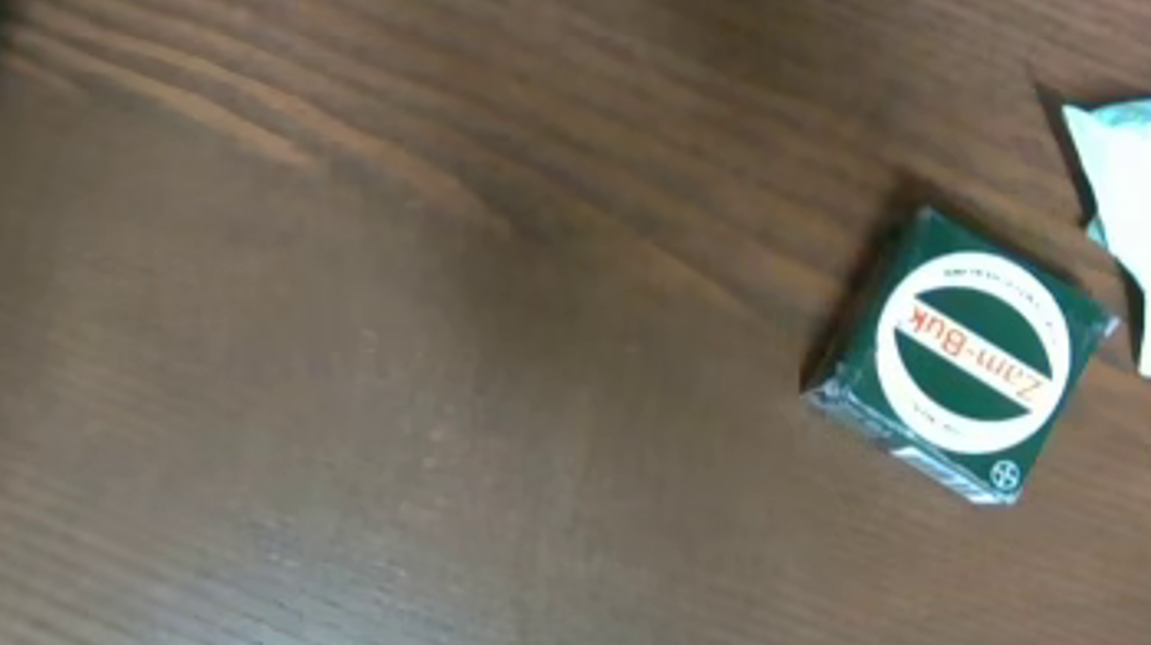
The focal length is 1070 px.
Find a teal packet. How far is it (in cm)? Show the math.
Location: (952, 370)
Edges: (904, 458), (1023, 260)
Size in the image = sqrt((1023 - 904)^2 + (458 - 260)^2) = 231 px
Actual size ≈ 6.4 cm
Distance from the camera = focal length * actual size / size in the image = 1070 * 6.4 / 231 = 29.6 cm
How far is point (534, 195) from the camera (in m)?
0.321
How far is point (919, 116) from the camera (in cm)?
32.9
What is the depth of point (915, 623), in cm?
31.7
